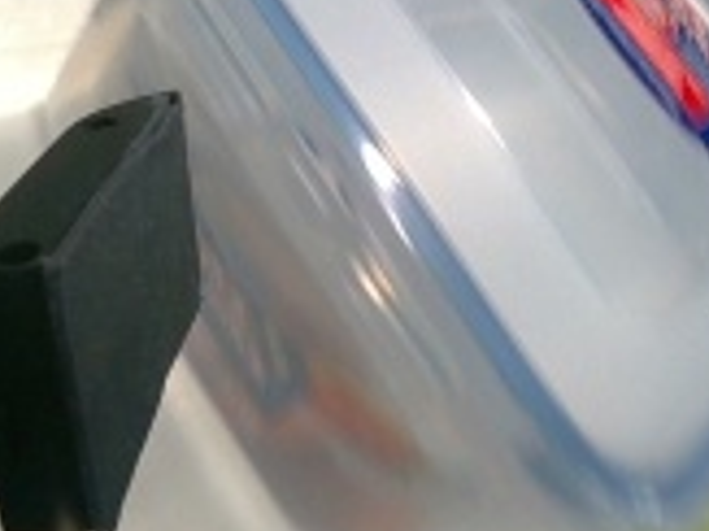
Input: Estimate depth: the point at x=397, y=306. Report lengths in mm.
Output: The camera is 126 millimetres from the point at x=397, y=306.
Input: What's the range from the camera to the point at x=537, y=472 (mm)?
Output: Its depth is about 123 millimetres.
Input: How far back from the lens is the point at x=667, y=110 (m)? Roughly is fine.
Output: 0.18 metres.
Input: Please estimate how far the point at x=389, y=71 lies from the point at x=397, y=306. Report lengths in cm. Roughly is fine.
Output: That's roughly 3 centimetres.
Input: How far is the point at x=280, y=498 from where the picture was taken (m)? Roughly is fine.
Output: I'd estimate 0.17 metres.
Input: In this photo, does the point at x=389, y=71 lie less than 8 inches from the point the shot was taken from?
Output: yes
